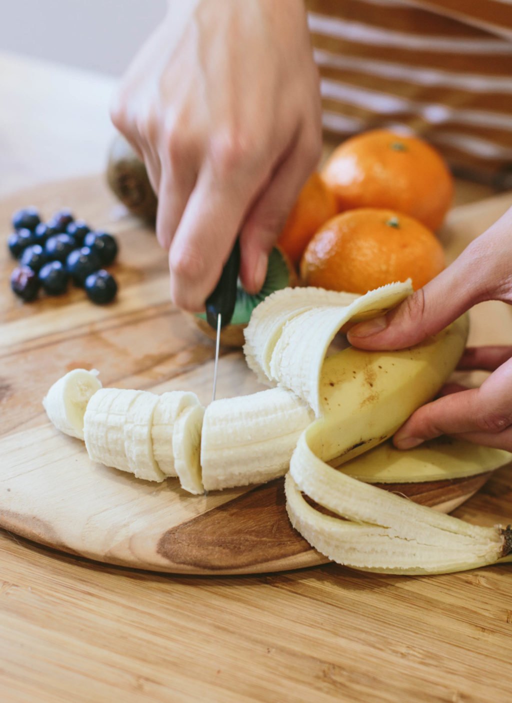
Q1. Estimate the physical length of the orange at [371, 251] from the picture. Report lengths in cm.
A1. Around 6.6 cm

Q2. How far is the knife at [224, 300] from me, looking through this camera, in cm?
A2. Around 41.3 cm

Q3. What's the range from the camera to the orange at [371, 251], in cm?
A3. Around 43.9 cm

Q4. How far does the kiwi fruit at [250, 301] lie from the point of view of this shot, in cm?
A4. Around 45.2 cm

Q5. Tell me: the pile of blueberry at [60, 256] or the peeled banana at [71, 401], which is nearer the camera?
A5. The peeled banana

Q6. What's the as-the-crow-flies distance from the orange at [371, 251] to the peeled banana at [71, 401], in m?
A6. Around 0.154 m

